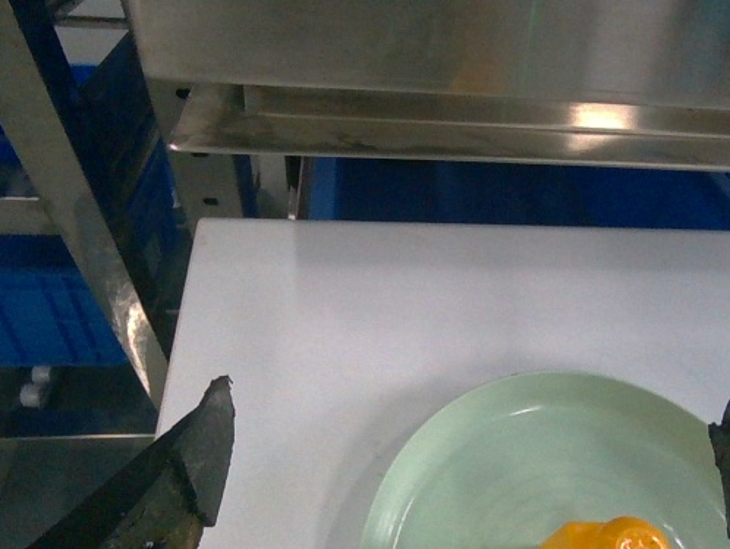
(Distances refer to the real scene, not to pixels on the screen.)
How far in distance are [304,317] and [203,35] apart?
0.444 feet

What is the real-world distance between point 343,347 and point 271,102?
11.6cm

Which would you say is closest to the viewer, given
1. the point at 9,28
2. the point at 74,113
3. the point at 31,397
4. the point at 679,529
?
the point at 679,529

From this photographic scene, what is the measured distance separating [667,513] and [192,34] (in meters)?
0.27

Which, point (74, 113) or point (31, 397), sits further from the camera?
point (31, 397)

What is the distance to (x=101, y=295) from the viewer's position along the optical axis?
531mm

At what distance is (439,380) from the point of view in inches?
10.76

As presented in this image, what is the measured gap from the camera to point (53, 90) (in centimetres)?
38.0

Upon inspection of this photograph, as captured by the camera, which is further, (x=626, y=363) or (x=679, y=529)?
(x=626, y=363)

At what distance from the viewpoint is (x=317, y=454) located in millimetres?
252

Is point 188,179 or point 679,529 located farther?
point 188,179

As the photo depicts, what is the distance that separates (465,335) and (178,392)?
0.14 meters

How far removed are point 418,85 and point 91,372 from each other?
780 mm

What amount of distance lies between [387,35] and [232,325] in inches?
6.01

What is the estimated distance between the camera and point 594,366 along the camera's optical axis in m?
0.28

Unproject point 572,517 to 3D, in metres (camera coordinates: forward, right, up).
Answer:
(0.235, 0.086, -0.101)

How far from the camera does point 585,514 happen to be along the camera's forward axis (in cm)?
23.6

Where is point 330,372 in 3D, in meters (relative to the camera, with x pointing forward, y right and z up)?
(0.277, -0.016, -0.046)

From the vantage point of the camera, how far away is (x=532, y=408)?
10.33 inches

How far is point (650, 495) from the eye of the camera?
241 mm

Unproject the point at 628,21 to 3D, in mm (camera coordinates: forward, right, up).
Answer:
(219, 100, 97)

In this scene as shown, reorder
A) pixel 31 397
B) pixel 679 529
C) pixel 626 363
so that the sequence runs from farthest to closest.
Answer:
pixel 31 397
pixel 626 363
pixel 679 529

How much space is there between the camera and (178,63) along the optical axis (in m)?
0.23
